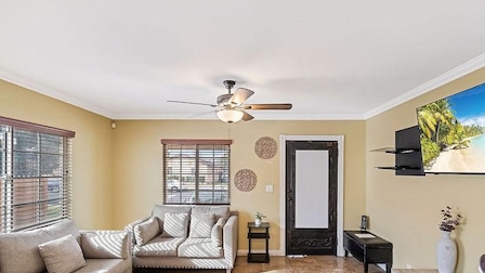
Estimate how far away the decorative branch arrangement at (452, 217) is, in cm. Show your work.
Endpoints: (450, 206), (450, 232)
True size ≈ 25.5 cm
Apparent size = 232 − 206 = 26 px
Focal length ≈ 270 px
Distance = focal length × true size ÷ apparent size = 270 × 25.5 ÷ 26 = 264.8 cm
